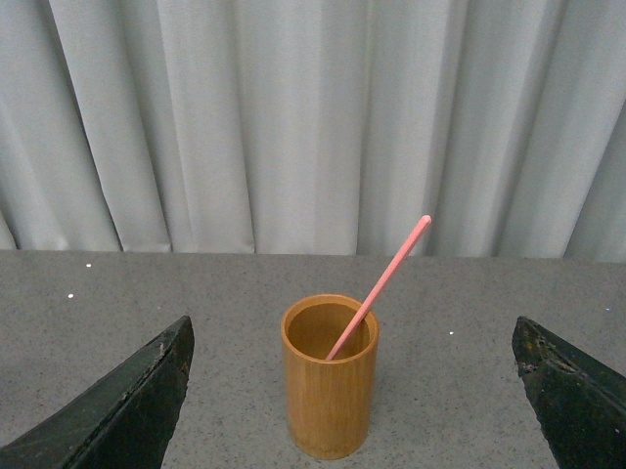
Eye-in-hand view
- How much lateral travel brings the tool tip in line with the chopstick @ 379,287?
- 4.5 centimeters right.
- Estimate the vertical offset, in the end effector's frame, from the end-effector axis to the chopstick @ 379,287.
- 12.3 centimeters down.
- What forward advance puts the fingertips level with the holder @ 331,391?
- Approximately 12.7 centimeters.
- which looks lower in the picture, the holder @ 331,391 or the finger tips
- The holder @ 331,391.
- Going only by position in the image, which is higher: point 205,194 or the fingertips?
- Point 205,194.
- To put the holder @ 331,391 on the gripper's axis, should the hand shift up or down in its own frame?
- Down.
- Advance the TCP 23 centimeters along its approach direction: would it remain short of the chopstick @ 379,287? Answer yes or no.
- No.
